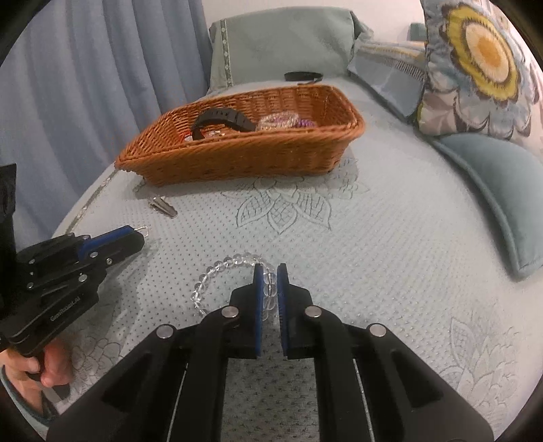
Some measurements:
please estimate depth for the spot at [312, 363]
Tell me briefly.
Looks like 9.8 cm.

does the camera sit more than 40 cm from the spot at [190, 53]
yes

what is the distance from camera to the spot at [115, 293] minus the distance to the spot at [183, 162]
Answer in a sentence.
I'd say -5.4 cm.

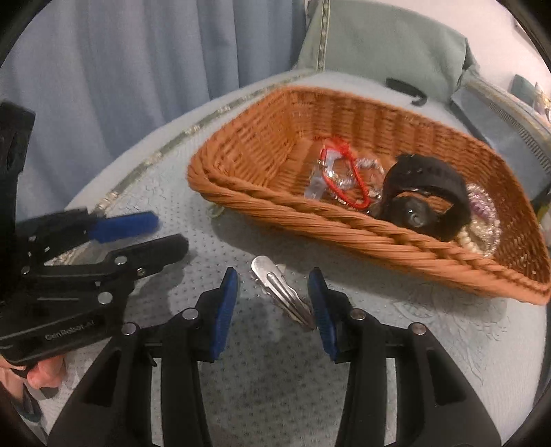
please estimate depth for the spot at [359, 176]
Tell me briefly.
Looks like 15.6 cm.

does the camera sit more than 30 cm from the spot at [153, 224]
no

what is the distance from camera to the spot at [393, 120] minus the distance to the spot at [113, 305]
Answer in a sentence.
I'd say 11.7 cm.

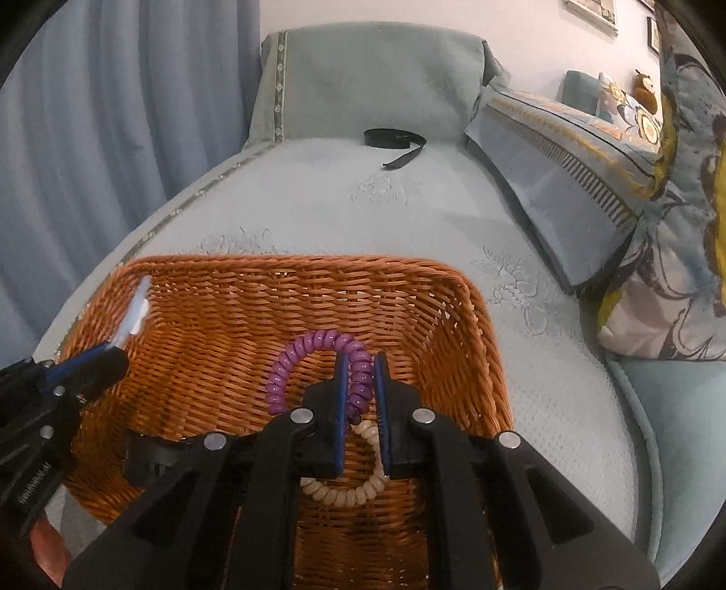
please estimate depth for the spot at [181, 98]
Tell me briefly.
Looks like 47.0 cm.

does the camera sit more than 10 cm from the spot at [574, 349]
yes

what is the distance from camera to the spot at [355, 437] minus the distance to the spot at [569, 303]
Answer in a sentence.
I'd say -11.9 cm.

